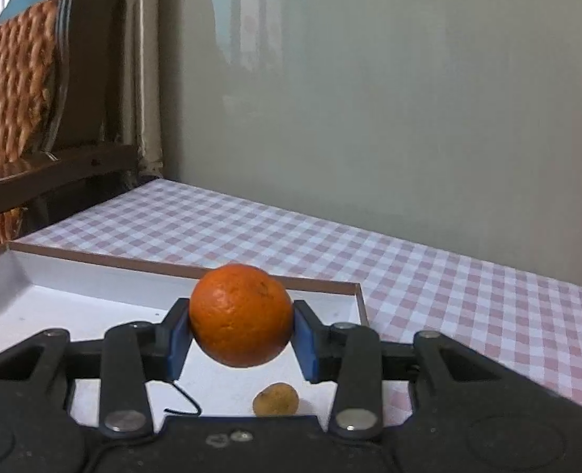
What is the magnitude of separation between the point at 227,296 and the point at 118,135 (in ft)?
2.06

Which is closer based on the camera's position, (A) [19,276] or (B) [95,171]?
(A) [19,276]

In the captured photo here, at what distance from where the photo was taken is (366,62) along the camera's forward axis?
1.549 ft

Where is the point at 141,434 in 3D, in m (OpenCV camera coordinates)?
(-0.022, 0.031, 0.052)

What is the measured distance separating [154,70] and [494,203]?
0.57 m

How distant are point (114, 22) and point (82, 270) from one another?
479 millimetres

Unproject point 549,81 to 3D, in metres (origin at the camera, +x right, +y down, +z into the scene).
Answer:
(0.315, -0.174, 0.366)

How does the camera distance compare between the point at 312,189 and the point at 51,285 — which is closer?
the point at 51,285

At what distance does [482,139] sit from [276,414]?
396mm

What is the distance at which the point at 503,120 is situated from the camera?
41.3 cm

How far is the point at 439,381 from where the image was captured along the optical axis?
0.234ft

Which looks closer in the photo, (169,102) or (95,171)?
(95,171)

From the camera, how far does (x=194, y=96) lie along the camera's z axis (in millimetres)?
623

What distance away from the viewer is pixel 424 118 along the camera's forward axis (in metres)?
0.46

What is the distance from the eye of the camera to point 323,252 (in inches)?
17.66

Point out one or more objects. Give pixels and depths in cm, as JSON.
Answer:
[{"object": "box", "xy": [84, 306], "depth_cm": 30.8}, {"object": "pink checked tablecloth", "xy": [436, 279], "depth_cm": 40.3}, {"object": "orange", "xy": [242, 315], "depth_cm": 11.5}]

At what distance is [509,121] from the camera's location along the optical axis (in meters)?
0.41

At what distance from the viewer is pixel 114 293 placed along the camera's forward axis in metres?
0.32
